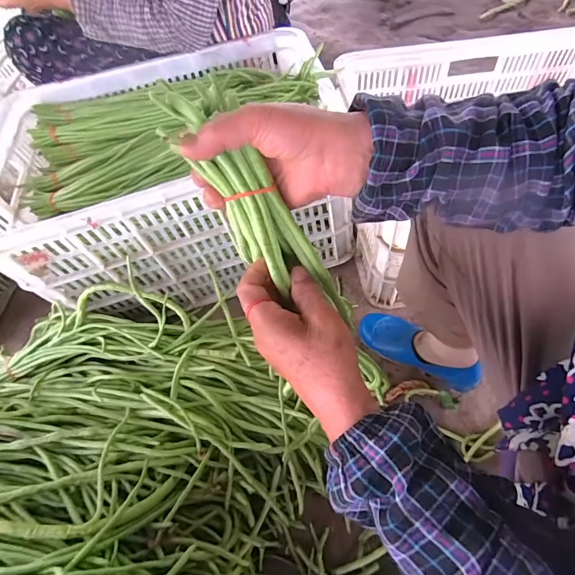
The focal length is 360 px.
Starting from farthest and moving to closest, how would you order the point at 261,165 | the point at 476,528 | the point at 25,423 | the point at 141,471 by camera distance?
the point at 25,423 → the point at 141,471 → the point at 261,165 → the point at 476,528

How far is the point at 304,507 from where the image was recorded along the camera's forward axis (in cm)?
57.9

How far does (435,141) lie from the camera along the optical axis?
25.0 centimetres

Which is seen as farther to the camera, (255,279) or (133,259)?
(133,259)

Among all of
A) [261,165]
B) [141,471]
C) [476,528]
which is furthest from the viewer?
[141,471]

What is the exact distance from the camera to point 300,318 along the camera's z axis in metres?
0.27

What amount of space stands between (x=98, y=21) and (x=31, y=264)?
444 mm

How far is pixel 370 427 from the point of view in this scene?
23.3cm

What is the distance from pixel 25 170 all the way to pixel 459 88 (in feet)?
2.98

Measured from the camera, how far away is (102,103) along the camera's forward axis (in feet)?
2.44

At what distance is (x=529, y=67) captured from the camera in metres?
0.72

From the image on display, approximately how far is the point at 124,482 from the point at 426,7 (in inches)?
75.84

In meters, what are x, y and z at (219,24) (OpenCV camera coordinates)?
(-0.132, -0.531, 0.722)

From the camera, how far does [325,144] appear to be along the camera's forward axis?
0.822ft

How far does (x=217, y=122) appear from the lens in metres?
0.24

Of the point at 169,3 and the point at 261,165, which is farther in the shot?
the point at 169,3

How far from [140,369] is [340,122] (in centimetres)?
59.0

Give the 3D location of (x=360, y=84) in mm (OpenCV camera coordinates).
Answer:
(159, -430, 738)

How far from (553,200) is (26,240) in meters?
0.65

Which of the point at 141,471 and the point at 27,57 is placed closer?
the point at 141,471

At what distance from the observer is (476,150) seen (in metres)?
0.24

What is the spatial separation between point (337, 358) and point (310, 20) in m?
1.71

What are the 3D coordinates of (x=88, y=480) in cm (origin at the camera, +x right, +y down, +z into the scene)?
(-25.2, 24.8, 51.0)
